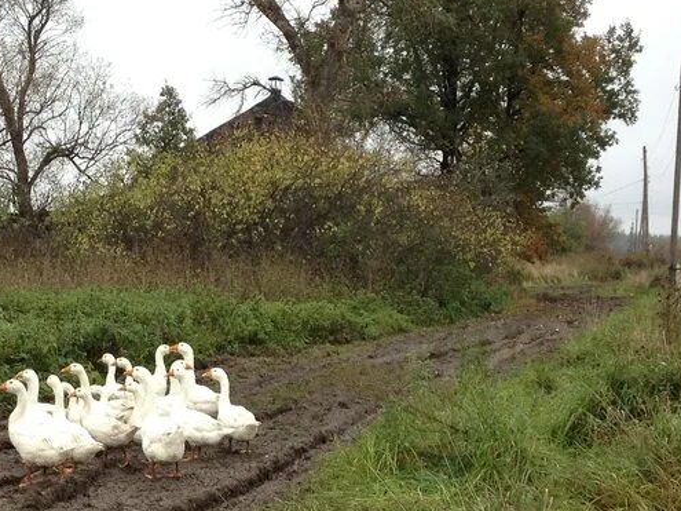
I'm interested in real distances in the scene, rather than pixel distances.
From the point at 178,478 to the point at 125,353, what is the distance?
682 cm

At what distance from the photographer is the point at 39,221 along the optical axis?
3575cm

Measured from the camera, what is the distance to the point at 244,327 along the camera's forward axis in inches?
780

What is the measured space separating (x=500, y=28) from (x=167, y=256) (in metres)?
18.7

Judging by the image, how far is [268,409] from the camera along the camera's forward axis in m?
13.1

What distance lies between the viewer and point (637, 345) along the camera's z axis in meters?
13.7

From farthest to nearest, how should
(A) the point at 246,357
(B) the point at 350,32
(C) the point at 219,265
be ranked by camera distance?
(B) the point at 350,32
(C) the point at 219,265
(A) the point at 246,357

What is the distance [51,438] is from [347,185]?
1951 centimetres

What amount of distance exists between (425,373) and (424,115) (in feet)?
88.8

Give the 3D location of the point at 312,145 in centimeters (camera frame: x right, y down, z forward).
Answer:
(-62, -245, 2840)

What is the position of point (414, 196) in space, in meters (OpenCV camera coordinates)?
(1.65, -1.34, 29.09)

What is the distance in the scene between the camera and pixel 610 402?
9.91 meters

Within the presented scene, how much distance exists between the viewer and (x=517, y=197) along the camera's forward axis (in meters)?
39.4

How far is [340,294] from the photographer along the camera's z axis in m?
26.1

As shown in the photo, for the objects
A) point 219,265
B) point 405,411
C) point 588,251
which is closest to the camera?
point 405,411

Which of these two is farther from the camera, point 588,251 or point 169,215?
point 588,251

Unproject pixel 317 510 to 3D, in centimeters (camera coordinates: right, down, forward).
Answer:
(-15, 153, 769)

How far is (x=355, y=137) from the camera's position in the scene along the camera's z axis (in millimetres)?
33911

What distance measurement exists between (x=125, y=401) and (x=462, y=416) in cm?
303

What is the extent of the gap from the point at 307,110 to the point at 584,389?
20.9m

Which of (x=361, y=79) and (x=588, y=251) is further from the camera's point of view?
(x=588, y=251)

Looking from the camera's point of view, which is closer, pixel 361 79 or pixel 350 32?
pixel 350 32

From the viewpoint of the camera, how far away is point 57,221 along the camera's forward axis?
96.4 ft
